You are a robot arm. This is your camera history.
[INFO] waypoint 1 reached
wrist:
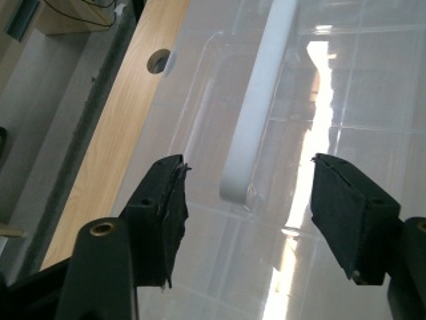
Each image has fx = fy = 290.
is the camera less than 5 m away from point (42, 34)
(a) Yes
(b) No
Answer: (a) Yes
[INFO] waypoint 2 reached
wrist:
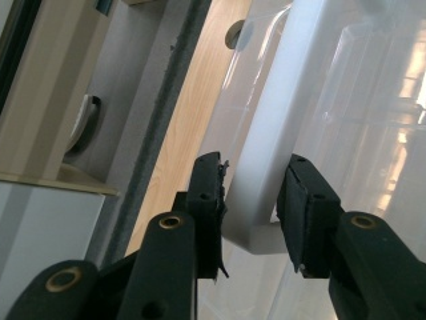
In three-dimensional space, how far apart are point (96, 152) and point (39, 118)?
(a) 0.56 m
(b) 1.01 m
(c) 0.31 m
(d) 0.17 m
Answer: (a) 0.56 m
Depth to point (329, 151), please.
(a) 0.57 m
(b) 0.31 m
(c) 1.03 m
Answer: (b) 0.31 m
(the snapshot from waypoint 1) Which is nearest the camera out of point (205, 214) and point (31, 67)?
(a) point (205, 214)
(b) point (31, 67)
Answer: (a) point (205, 214)
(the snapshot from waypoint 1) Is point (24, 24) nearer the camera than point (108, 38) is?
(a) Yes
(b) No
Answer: (a) Yes
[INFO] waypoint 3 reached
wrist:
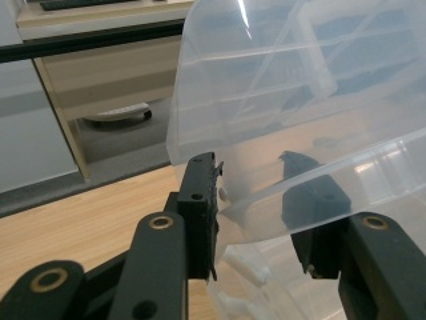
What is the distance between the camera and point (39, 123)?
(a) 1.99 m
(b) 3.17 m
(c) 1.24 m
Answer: (c) 1.24 m
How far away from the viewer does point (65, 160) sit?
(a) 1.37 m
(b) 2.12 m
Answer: (a) 1.37 m
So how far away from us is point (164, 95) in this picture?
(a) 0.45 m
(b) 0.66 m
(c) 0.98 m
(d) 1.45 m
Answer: (d) 1.45 m
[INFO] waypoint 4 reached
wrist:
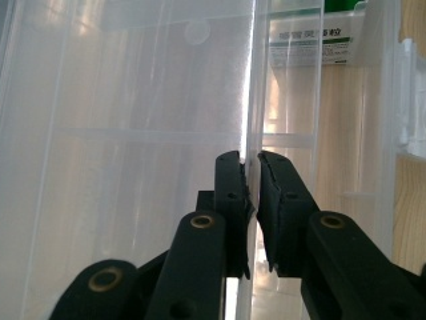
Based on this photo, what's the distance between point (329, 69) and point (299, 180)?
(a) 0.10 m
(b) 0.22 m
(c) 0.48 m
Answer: (b) 0.22 m
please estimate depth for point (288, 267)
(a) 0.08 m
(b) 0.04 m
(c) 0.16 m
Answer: (a) 0.08 m
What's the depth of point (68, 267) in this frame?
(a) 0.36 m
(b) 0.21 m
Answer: (b) 0.21 m
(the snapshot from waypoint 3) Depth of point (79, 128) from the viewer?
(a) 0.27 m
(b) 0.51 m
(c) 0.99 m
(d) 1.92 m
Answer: (d) 1.92 m
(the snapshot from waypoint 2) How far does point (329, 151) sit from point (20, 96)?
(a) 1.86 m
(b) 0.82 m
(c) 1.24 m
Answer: (c) 1.24 m
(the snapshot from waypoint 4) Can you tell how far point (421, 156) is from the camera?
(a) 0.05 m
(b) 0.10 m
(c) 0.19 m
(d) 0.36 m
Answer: (c) 0.19 m
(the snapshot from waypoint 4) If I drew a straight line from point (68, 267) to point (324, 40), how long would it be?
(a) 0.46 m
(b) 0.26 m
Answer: (b) 0.26 m
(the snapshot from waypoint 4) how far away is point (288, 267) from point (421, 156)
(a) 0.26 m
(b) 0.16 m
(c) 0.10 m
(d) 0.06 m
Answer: (b) 0.16 m
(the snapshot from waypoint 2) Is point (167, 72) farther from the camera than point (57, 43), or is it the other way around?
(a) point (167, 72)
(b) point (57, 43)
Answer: (a) point (167, 72)
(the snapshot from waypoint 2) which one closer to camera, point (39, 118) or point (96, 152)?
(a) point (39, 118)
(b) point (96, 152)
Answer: (a) point (39, 118)
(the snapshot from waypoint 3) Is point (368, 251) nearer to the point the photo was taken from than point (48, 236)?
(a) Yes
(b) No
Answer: (a) Yes
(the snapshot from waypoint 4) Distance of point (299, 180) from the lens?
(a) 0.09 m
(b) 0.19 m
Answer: (a) 0.09 m
